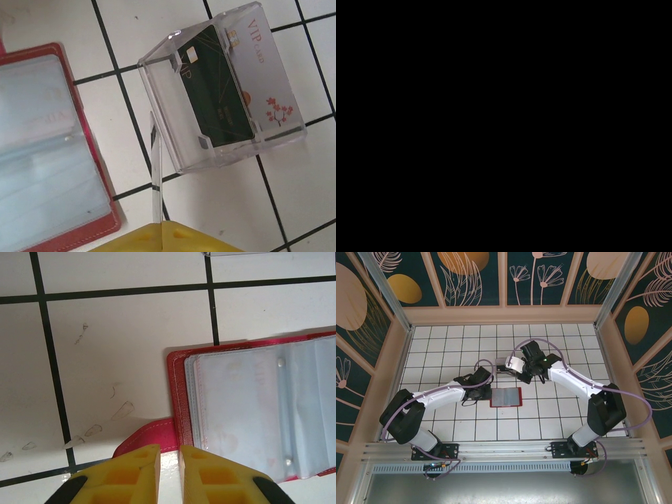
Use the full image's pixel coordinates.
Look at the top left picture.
1. From the camera, how far is the pale grey card at (x=265, y=77)?
[a] 53mm
[b] 101mm
[c] 196mm
c
2. From the camera's point of view, is the point at (x=158, y=230) or the point at (x=190, y=50) farther away?
[a] the point at (x=158, y=230)
[b] the point at (x=190, y=50)
b
3. Camera distance of the point at (x=15, y=177)?
[a] 100mm
[b] 344mm
[c] 638mm
[d] 186mm
d
